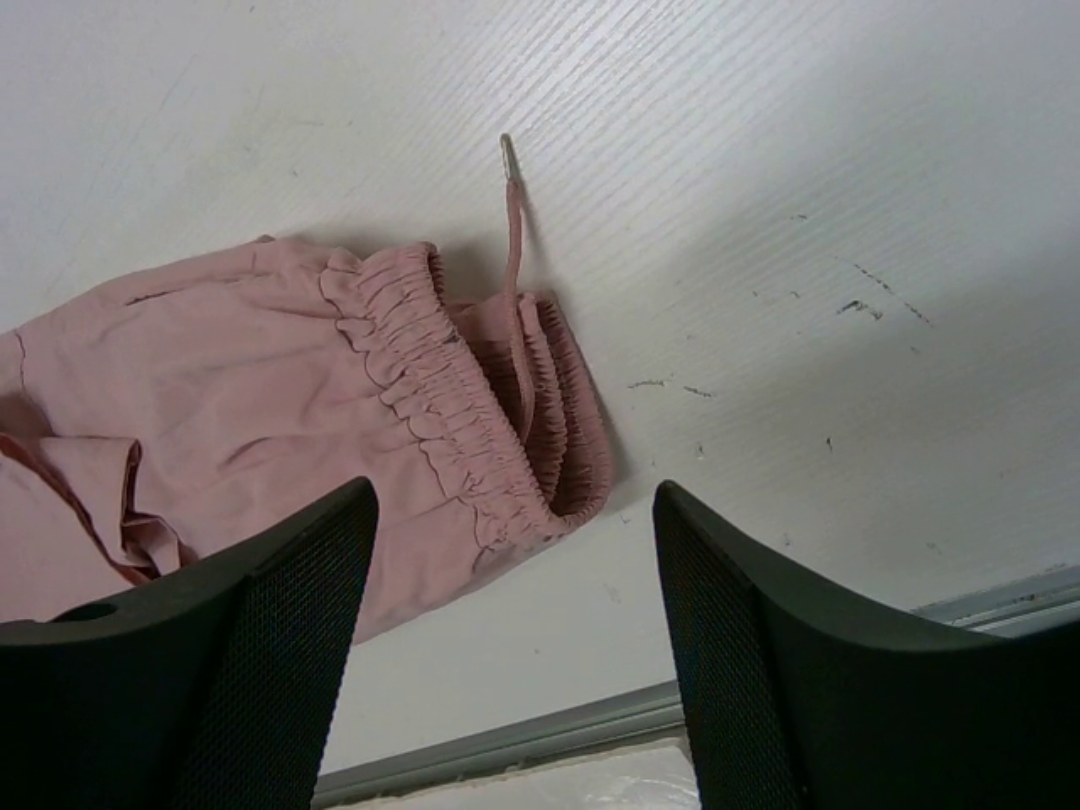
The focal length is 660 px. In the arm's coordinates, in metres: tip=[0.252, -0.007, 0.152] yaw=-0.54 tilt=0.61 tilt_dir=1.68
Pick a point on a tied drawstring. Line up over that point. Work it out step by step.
Tied drawstring: pixel (518, 355)
Going straight down, the gripper lands at: (663, 327)
Gap right in the image ~ -0.052 m
Gap up in the image ~ -0.010 m
Image right, in the arm's axes = (cos(yaw), sin(yaw)) = (cos(-0.54), sin(-0.54)) = (0.858, -0.514)
Image up, in the arm's axes = (-sin(yaw), cos(yaw)) = (0.514, 0.858)
Move = gap right * image right + gap up * image up = -0.052 * (0.858, -0.514) + (-0.010) * (0.514, 0.858) = (-0.050, 0.018) m
Goal = tip + move = (0.252, -0.007) + (-0.050, 0.018) = (0.202, 0.011) m
Distance to move = sqrt((-0.050)**2 + 0.018**2) = 0.053 m
Lined up before the move (within 0.02 m)? 0.053 >= 0.02, so no
